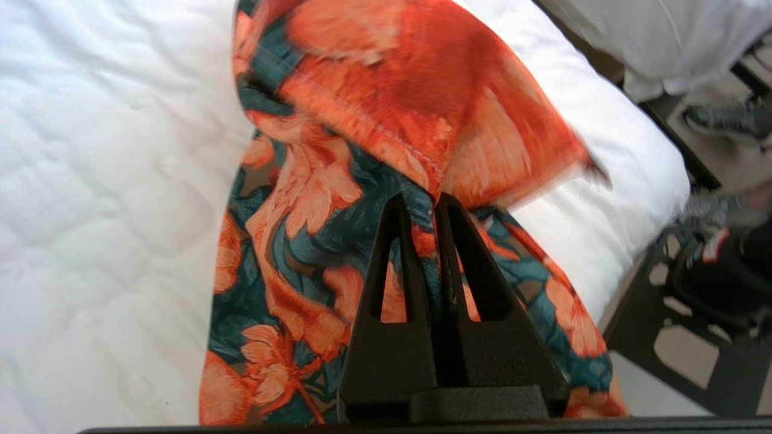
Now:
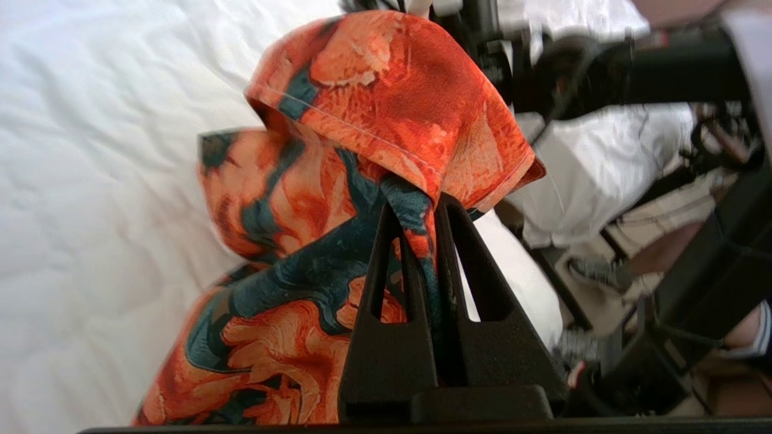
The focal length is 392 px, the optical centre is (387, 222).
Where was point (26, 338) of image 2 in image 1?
[99, 287]
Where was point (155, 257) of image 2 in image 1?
[198, 187]
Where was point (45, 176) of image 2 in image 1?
[67, 121]
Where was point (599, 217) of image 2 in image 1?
[736, 43]
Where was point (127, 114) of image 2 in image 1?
[129, 33]
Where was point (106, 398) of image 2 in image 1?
[186, 334]
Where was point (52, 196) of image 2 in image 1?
[79, 141]
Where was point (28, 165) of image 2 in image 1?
[48, 113]
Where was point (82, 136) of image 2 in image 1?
[91, 69]
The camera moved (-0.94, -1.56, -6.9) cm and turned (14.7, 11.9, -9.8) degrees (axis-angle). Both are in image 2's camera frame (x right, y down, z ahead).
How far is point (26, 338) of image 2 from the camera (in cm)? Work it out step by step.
In image 1: (99, 287)
Lens distortion: small
Corrected for the turn = (99, 287) rotated by (-14.7, -11.9, 9.8) degrees = (-101, 349)
Disparity in x = -101 - 26 = -127 px
Pixels from centre = -101 - 387 = -488 px
Depth = (focal length * move right - pixels from centre * move ahead) / disparity = (392 * (-0.94) - (-488) * (-6.9)) / (-127) = (-368.48 - 3367.2) / (-127) = -3735.68 / (-127) = 29.4 cm
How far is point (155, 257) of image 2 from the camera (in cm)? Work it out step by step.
In image 1: (198, 187)
Lens distortion: small
Corrected for the turn = (198, 187) rotated by (-14.7, -11.9, 9.8) degrees = (86, 246)
Disparity in x = 86 - 155 = -69 px
Pixels from centre = 86 - 387 = -301 px
Depth = (focal length * move right - pixels from centre * move ahead) / disparity = (392 * (-0.94) - (-301) * (-6.9)) / (-69) = (-368.48 - 2076.9) / (-69) = -2445.38 / (-69) = 35.4 cm
